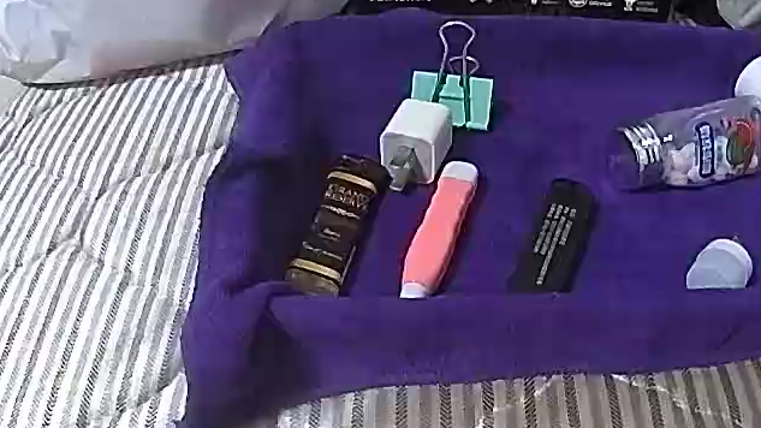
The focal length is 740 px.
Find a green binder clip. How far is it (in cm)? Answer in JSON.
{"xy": [453, 95], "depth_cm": 36.2}
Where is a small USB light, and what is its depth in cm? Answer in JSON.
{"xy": [720, 266], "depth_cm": 28.8}
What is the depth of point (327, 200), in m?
0.312
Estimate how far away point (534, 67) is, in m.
0.396
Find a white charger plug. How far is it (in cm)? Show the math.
Position in the image: (411, 146)
Endpoints: (398, 188), (429, 101)
Apparent size = √((429 - 398)² + (188 - 101)²) = 92 px
True size ≈ 4.4 cm
Depth = focal length · true size / apparent size = 740 · 4.4 / 92 = 35.4 cm
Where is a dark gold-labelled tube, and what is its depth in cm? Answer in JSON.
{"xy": [336, 224], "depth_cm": 30.5}
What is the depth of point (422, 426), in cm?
26.2
